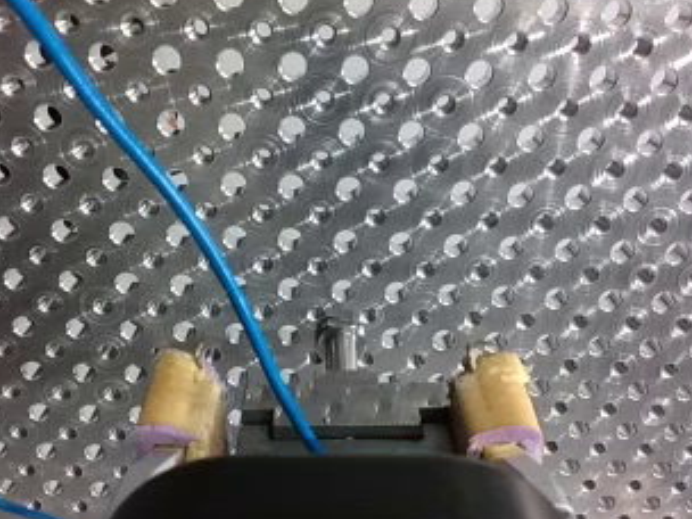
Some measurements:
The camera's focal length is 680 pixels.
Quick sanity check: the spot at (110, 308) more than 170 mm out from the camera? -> yes
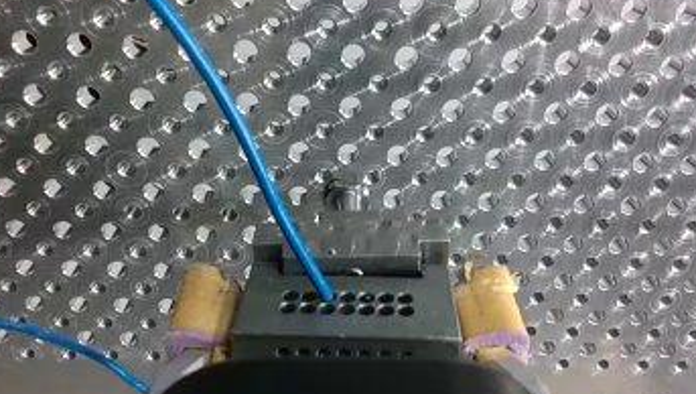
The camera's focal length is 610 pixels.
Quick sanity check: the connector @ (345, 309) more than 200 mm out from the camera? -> no
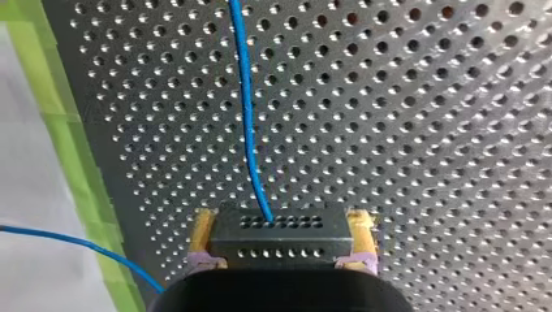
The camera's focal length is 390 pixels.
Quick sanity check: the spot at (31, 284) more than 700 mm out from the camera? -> no
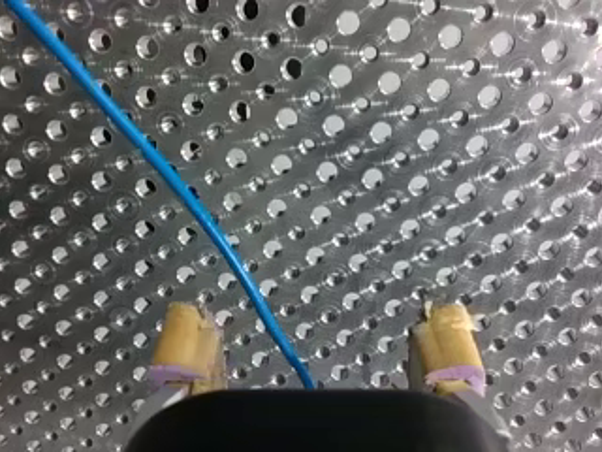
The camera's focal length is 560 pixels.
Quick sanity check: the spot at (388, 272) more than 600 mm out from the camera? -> no
